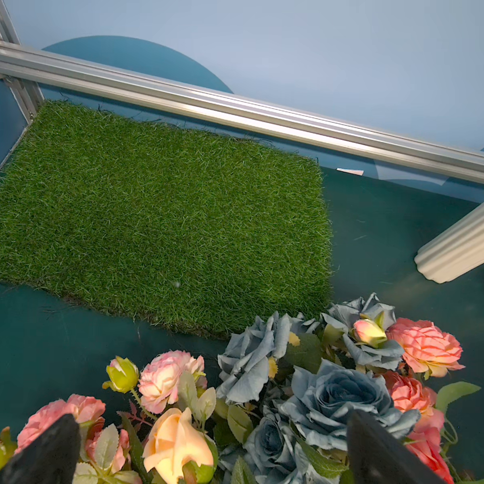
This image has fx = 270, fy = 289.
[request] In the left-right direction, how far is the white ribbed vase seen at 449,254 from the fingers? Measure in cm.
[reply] right 31.5
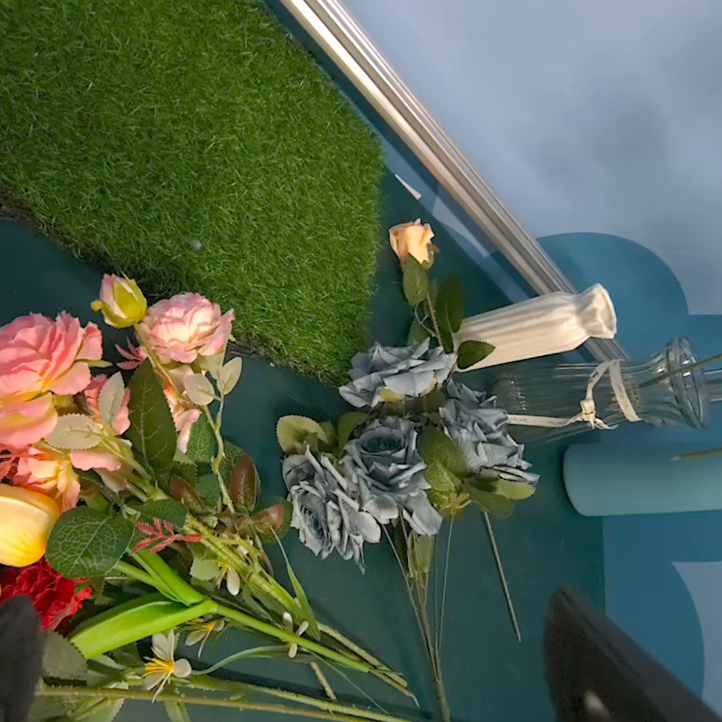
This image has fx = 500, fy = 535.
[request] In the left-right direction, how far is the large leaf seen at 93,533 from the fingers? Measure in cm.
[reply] left 9.5
